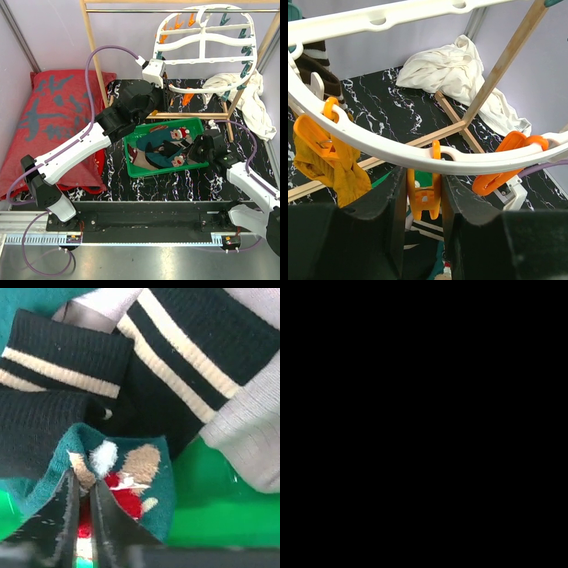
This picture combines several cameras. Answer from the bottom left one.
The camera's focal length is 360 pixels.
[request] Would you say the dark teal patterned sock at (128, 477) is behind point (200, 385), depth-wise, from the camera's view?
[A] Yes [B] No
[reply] [B] No
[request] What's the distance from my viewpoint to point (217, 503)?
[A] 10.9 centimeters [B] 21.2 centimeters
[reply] [B] 21.2 centimeters
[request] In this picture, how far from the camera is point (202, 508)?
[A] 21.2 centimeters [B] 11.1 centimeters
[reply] [A] 21.2 centimeters
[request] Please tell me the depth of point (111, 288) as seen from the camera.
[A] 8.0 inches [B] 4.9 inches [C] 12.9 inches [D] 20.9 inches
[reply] [A] 8.0 inches
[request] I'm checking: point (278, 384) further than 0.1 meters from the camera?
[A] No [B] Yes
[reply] [B] Yes
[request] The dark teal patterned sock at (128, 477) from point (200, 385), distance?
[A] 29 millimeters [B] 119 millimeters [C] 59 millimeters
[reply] [C] 59 millimeters
